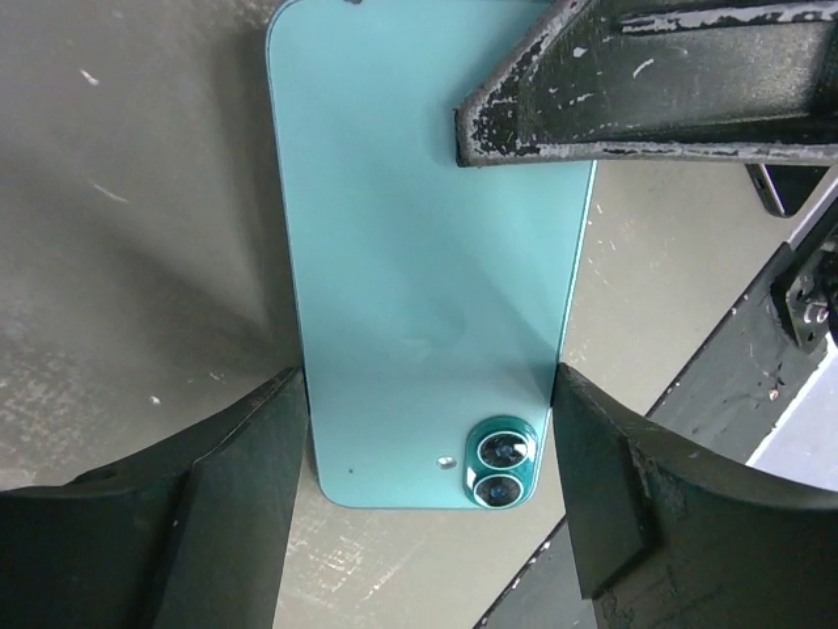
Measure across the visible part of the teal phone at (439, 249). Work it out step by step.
Physical span ≈ 7.1 cm
Edge pixels: (293, 267), (581, 232)
Apparent span = √((581 − 293)² + (267 − 232)²) = 290 px
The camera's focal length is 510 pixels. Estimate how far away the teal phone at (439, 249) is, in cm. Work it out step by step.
Depth = focal length × physical span ÷ apparent span = 510 × 7.1 ÷ 290 = 12.5 cm
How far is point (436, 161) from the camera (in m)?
0.114
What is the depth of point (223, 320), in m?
0.138
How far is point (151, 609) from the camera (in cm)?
7.0
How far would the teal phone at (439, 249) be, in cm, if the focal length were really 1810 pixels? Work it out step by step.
Depth = focal length × physical span ÷ apparent span = 1810 × 7.1 ÷ 290 = 44.3 cm
